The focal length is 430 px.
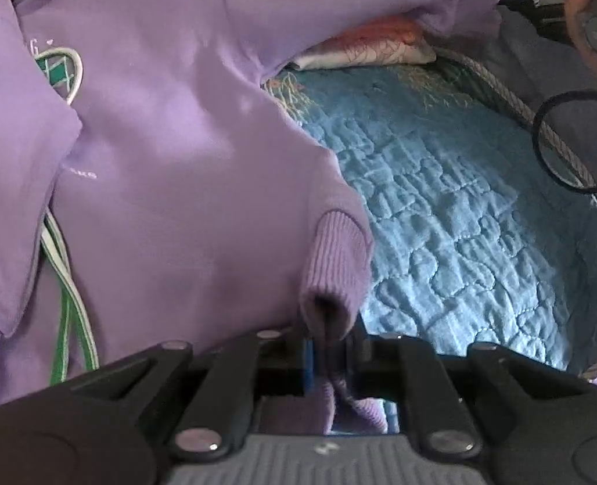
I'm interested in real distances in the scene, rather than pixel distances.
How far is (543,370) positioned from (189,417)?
70mm

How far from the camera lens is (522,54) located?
0.39m

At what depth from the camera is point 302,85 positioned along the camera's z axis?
38.1 cm

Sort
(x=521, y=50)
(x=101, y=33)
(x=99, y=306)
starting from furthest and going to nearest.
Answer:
(x=521, y=50) → (x=101, y=33) → (x=99, y=306)

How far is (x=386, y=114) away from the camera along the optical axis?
375 mm

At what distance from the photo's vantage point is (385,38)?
0.40 metres

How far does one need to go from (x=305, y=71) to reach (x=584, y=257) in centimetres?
31.1

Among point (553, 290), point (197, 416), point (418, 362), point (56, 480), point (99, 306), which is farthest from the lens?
point (553, 290)

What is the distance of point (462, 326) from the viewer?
9.81 inches

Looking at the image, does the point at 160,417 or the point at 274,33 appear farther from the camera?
the point at 274,33

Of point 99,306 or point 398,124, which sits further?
point 398,124

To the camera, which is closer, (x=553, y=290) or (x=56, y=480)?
(x=56, y=480)

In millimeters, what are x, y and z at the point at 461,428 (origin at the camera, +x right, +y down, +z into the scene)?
(26, 31, 63)

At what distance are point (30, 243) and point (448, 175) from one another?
302mm

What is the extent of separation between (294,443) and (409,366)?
0.04m

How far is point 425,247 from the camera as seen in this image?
0.28m

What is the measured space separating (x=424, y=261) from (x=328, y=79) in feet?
0.72

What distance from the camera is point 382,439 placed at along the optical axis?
0.06 meters

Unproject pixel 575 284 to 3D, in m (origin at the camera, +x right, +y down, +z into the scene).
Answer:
(0.214, 0.037, 0.284)

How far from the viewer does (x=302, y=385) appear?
0.10 metres

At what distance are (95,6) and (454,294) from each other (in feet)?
1.33

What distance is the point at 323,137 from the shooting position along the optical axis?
0.33 meters

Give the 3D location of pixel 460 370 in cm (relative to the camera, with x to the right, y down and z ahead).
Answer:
(3.6, 2.9, 8.8)
